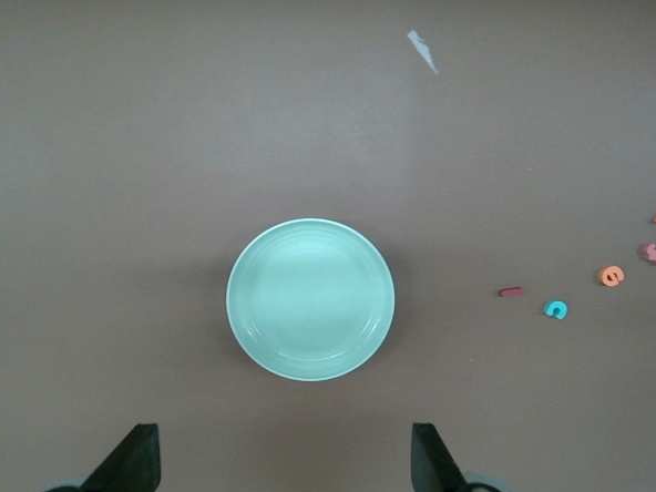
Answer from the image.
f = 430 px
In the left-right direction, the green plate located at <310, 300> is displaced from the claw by 6mm right.
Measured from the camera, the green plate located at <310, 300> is 525mm away.
